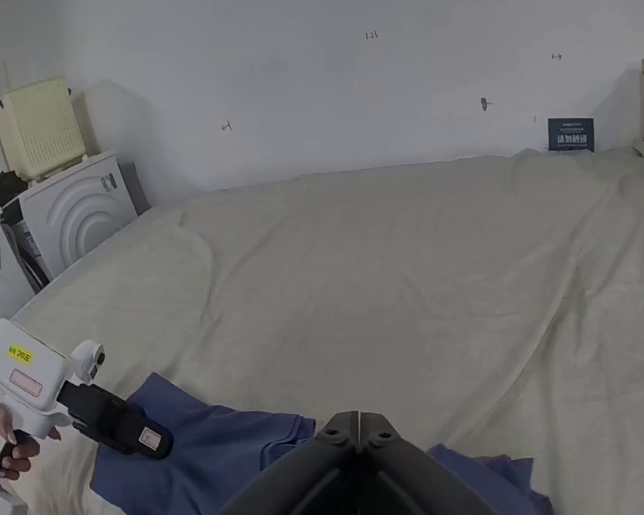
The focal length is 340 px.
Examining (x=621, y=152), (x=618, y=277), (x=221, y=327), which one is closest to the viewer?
(x=618, y=277)

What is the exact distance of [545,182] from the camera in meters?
0.675

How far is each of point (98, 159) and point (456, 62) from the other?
1525 millimetres

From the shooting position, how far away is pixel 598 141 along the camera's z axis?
856 mm

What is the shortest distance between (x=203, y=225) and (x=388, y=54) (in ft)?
2.664

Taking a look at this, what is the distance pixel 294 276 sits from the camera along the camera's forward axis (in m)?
0.559

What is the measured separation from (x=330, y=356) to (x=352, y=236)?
1.019 ft

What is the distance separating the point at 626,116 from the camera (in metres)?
0.770

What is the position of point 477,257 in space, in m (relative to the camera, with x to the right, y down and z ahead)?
(0.238, -0.002, 0.476)

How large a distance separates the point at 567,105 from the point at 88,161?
1.913 meters

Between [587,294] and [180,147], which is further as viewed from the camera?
[180,147]

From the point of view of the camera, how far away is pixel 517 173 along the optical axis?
774 millimetres

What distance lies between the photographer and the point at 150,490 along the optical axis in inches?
9.77

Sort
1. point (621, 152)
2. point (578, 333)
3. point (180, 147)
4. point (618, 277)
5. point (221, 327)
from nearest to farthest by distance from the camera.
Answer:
1. point (578, 333)
2. point (618, 277)
3. point (221, 327)
4. point (621, 152)
5. point (180, 147)

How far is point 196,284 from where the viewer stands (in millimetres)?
623

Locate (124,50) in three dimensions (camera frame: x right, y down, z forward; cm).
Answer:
(-97.9, -99.0, 125.2)

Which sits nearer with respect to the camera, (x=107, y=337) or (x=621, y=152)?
(x=107, y=337)

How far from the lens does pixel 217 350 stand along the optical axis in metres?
0.439

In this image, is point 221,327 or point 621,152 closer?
point 221,327

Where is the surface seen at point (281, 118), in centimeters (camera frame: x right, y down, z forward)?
(-16.2, -53.1, 121.3)

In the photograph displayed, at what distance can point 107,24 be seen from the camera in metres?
1.200

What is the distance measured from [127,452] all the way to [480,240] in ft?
1.902

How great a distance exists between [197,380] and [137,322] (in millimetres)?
245
